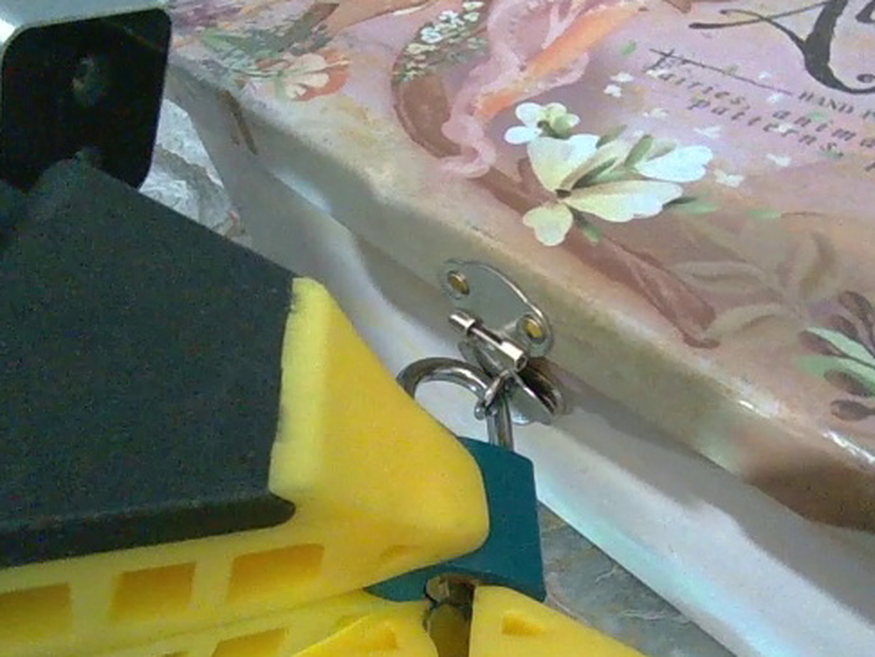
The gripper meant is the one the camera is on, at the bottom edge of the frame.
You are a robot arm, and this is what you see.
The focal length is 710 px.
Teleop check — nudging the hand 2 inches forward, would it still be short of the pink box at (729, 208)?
Nope.
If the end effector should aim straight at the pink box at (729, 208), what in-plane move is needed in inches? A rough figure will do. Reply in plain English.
2 inches right and 2 inches up.
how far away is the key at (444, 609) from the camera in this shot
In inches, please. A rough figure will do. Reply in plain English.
It's about 3 inches away.
